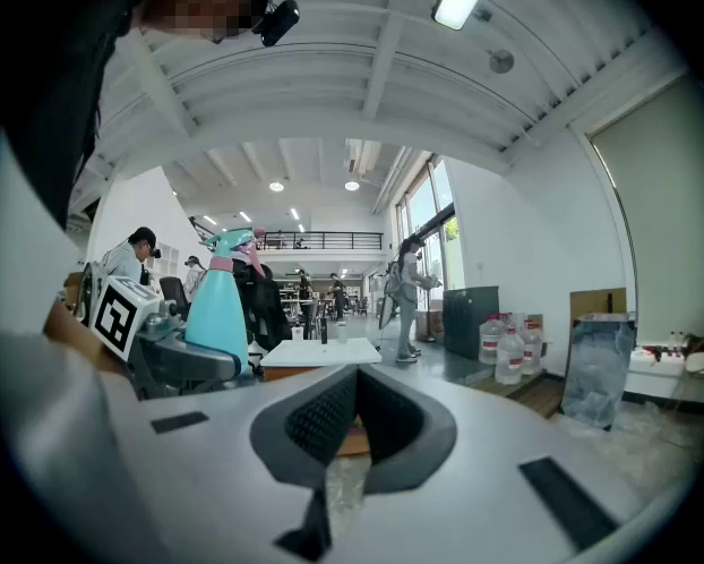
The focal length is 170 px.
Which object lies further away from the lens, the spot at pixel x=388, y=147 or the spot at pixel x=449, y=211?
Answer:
That's the spot at pixel x=388, y=147.
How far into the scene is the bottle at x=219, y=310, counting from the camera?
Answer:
About 0.17 m.
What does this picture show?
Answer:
It shows a gripper's view of a large, bright workspace with people, tables and assorted containers around it.
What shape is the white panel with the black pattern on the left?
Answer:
Roughly square.
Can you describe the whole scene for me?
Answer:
This is a wide fisheye view of a bright, white-walled indoor space with a high ceiling and a railed upper level at the back. Several people are standing or working around the room, and large clear jugs sit on the right. Dark gripper jaws are in the foreground, with a spray bottle nearby on the left.
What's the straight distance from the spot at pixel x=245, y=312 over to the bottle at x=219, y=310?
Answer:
roughly 1.75 m
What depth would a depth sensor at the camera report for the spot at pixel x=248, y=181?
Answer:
Estimated at 5.93 m.
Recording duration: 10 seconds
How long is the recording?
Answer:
The recording is 10 seconds long.
